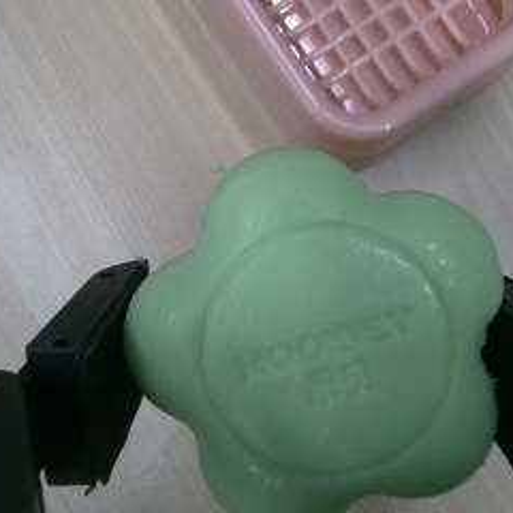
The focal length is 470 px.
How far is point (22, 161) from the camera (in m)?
0.162
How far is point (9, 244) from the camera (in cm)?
16.1
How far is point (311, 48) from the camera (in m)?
0.148
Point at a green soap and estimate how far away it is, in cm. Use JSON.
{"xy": [306, 325], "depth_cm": 6.6}
